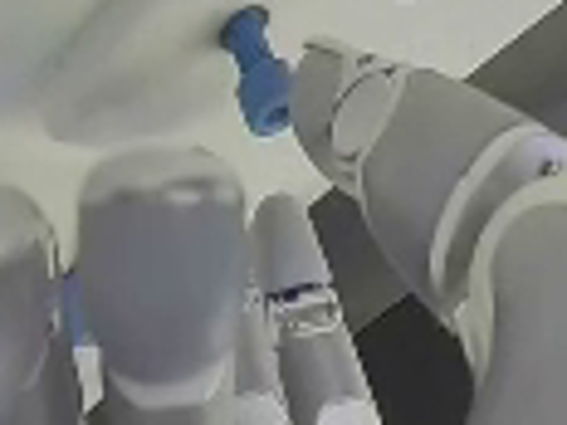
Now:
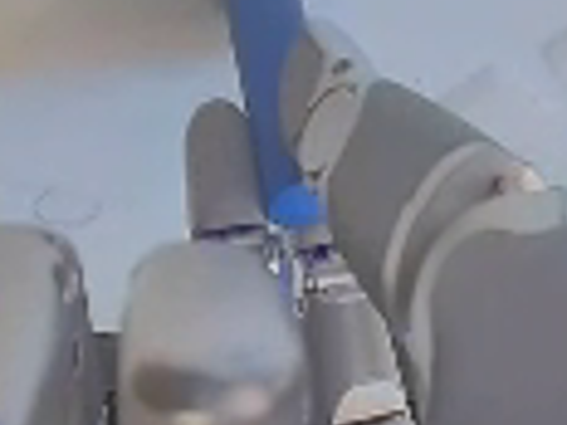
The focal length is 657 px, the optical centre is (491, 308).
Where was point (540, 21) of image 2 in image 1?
out of view
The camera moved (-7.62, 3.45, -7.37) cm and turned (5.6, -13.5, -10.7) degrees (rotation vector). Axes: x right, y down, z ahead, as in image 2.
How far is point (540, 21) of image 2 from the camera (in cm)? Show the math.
In image 1: out of view, so can't triangulate
Estimated depth ≈ 19.5 cm
